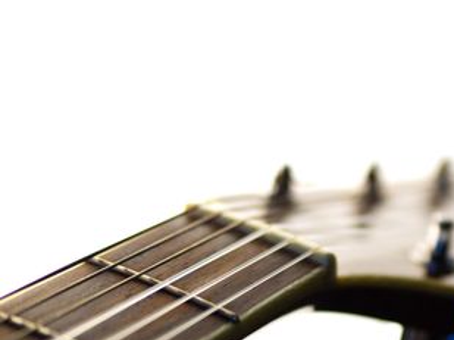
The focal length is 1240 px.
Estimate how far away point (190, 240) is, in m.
0.314
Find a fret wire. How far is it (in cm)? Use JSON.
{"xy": [168, 289], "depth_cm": 29.3}
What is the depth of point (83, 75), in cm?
35.7
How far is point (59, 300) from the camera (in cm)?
28.4
